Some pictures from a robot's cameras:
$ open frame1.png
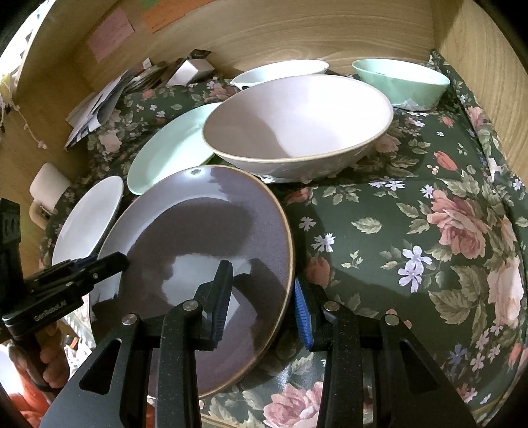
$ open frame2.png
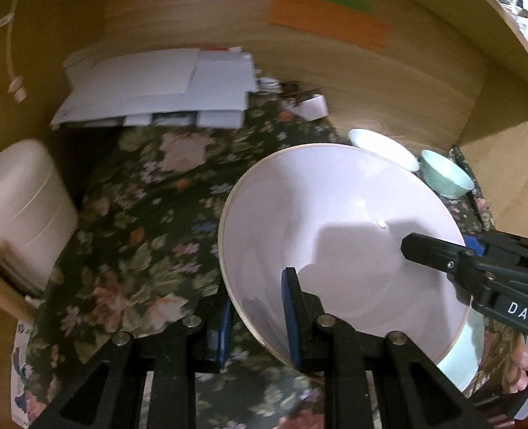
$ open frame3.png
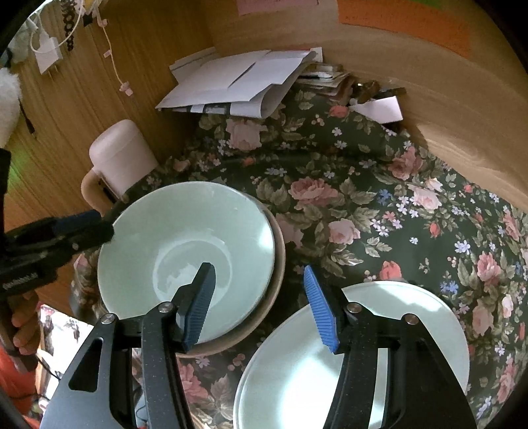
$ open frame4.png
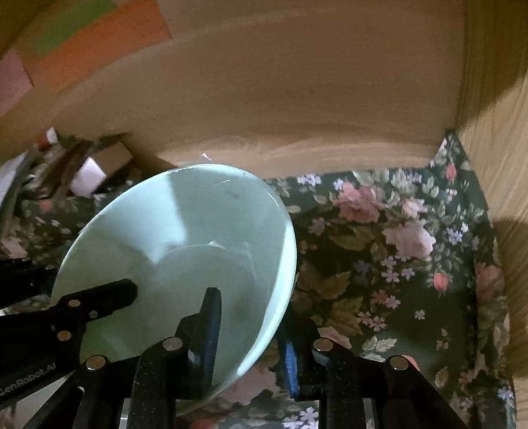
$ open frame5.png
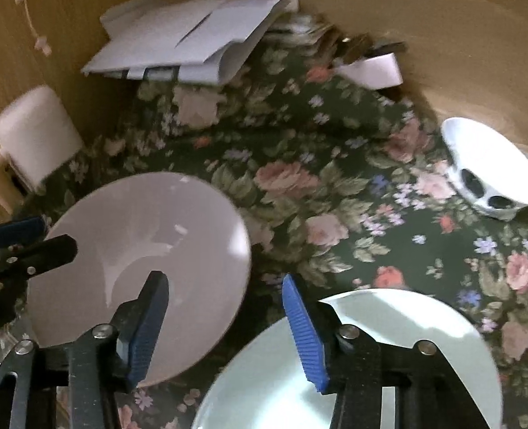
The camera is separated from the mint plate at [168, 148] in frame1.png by 27.6cm.
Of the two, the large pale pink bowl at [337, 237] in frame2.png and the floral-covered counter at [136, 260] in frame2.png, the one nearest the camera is the large pale pink bowl.
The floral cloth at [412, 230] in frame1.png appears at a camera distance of 10.1cm.
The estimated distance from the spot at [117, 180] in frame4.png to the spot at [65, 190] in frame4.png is 7.5cm.
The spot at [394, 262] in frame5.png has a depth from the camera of 20.0cm.
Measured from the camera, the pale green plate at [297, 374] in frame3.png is 11.8cm away.
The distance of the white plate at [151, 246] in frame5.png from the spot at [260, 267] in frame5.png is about 8.9cm.
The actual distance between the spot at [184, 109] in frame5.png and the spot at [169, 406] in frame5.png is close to 27.0cm.
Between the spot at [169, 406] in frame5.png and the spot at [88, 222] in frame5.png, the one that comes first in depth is the spot at [169, 406] in frame5.png.
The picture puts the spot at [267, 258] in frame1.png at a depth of 11.3cm.
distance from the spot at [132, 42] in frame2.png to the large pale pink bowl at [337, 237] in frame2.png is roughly 39.0cm
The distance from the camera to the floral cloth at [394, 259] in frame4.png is 20.6cm.
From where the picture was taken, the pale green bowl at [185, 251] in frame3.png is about 18.9cm away.
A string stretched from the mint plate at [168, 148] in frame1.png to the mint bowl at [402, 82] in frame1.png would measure 32.2cm.
